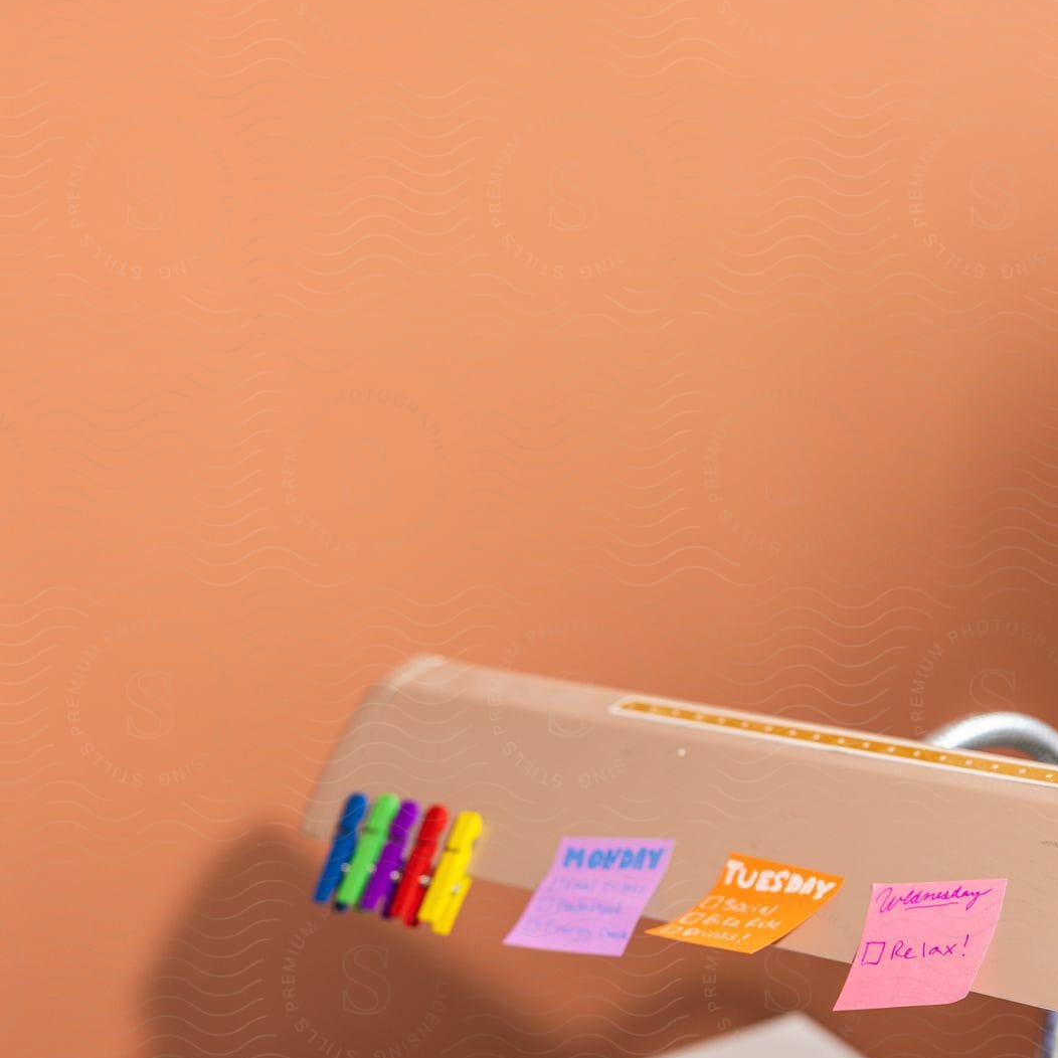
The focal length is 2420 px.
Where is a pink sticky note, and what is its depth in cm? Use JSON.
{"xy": [922, 943], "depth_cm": 109.1}
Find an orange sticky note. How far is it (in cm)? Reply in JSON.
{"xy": [751, 905], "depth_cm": 114.6}
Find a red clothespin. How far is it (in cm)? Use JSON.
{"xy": [418, 867], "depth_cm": 126.7}
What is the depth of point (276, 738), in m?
1.43
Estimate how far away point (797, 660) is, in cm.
158.2
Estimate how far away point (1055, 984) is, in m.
1.09
